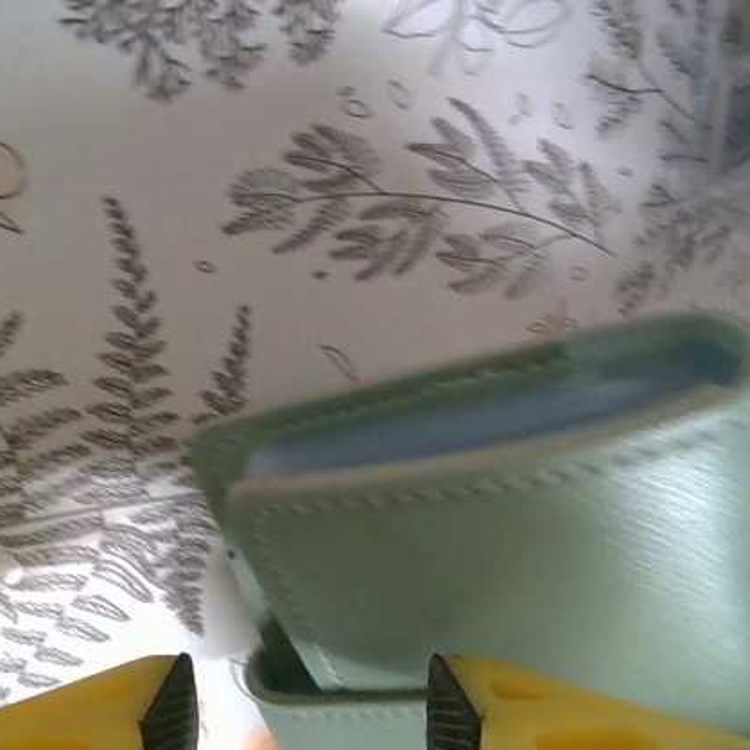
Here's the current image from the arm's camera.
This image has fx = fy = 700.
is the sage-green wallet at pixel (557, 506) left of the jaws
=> no
